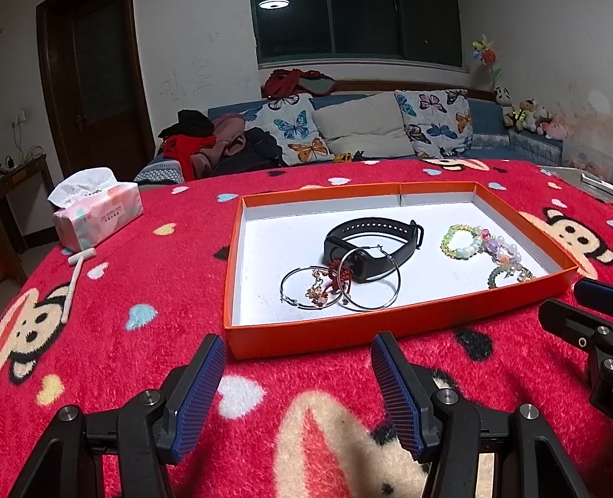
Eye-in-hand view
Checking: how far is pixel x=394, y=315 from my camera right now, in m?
0.171m

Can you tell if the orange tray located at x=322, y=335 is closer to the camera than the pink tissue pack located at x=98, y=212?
yes

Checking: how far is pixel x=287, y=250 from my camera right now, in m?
0.281m

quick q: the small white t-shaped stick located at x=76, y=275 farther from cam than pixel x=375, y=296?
yes

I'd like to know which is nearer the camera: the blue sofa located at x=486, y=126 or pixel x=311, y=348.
pixel x=311, y=348

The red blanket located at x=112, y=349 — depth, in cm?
18.8cm

